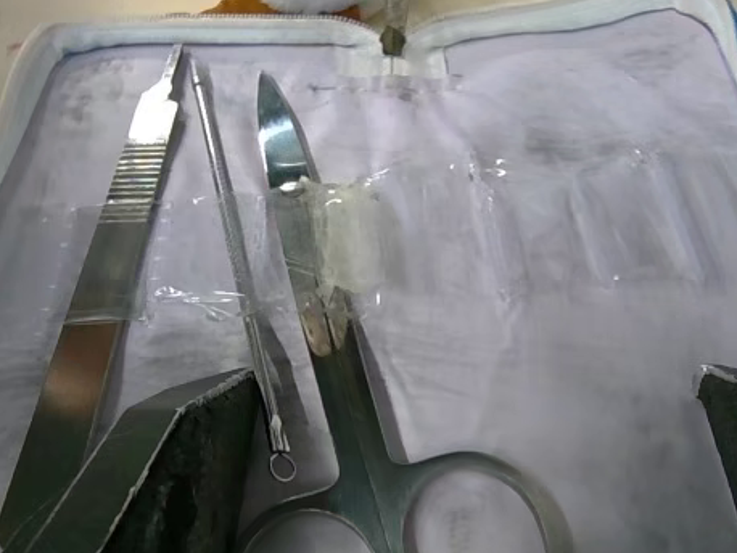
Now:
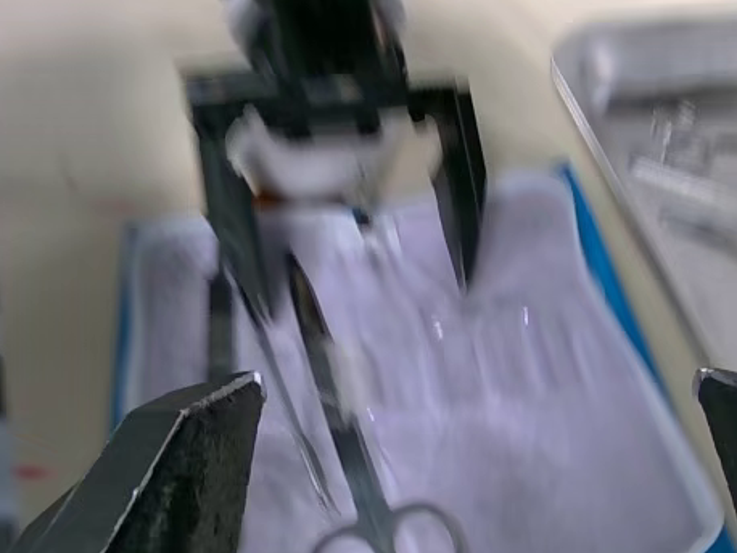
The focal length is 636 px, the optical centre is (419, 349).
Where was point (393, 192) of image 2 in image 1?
[440, 3]
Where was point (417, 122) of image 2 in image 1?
out of view
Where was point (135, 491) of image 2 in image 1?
on the gripper
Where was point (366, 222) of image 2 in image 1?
[397, 43]
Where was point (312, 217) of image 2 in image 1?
[312, 30]
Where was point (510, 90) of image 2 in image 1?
out of view
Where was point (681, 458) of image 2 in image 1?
out of view
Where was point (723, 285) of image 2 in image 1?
out of view
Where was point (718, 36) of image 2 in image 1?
out of view
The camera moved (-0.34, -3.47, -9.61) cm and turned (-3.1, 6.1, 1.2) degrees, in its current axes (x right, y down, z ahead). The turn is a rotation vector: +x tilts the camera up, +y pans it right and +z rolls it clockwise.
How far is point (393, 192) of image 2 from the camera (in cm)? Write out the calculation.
In image 1: (440, 3)
Lens distortion: small
Without the rotation = (440, 3) rotated by (3.1, -6.1, -1.2) degrees = (364, -44)
Disparity in y = -44 - 192 = -236 px
Pixels from centre = -44 - 349 = -393 px
Depth = (focal length · move down - pixels from centre · move ahead) / disparity = (636 · (-3.47) - (-393) · (-9.61)) / (-236) = (-2206.92 - 3776.73) / (-236) = -5983.65 / (-236) = 25.4 cm
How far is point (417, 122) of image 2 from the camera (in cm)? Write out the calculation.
In image 1: out of view, so can't triangulate
Depth by eye ≈ 23.8 cm
